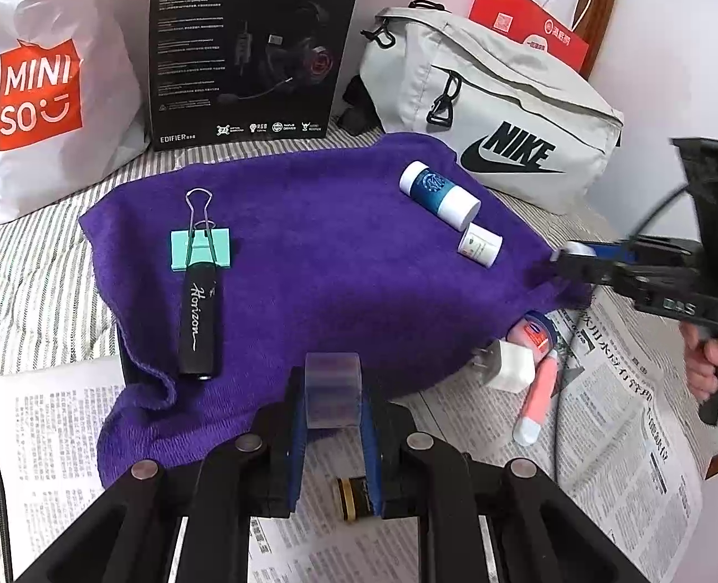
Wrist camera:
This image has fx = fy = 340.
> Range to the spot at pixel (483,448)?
around 7.2 in
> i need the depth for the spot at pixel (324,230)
around 10.6 in
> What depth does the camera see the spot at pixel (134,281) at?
around 6.6 in
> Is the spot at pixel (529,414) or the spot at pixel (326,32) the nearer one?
the spot at pixel (529,414)
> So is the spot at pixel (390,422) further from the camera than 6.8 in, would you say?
nope
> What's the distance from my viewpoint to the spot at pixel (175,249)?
around 8.0 in
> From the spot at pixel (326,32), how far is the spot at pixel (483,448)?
around 15.6 in
